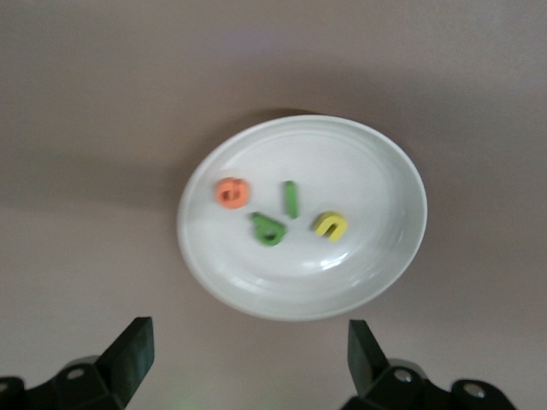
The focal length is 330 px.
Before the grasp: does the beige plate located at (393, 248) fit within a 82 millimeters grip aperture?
No
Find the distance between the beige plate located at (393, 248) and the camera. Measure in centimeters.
29.2 centimeters
